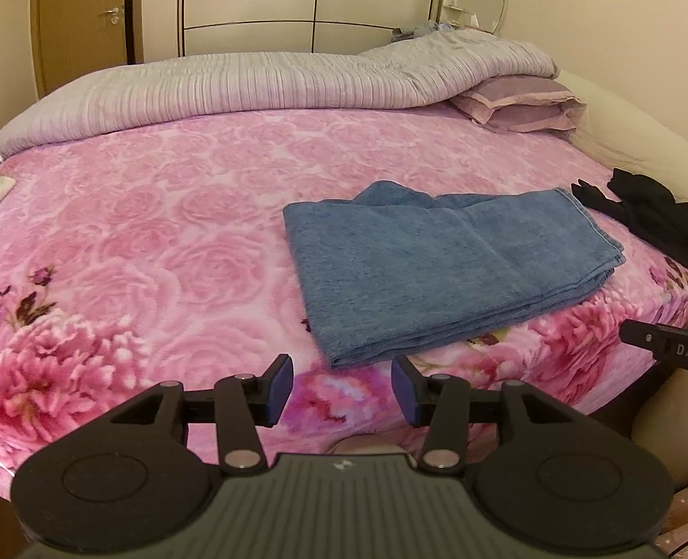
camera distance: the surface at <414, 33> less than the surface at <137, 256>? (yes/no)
no

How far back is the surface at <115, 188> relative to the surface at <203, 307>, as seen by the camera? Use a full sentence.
The surface at <115, 188> sits deeper in the scene than the surface at <203, 307>, by 174 mm.

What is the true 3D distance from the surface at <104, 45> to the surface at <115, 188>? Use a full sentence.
Going straight from the surface at <104, 45> to the surface at <115, 188> covers 1794 mm.

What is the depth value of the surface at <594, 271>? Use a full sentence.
The z-distance from the camera to the surface at <594, 271> is 372 mm.

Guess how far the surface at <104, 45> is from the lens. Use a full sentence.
In this image, the depth of the surface at <104, 45> is roughly 1258 mm.

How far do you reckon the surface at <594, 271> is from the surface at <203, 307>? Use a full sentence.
Between the surface at <594, 271> and the surface at <203, 307>, the distance is 493 mm.

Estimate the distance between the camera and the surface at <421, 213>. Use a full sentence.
The distance from the camera to the surface at <421, 213> is 431 mm.

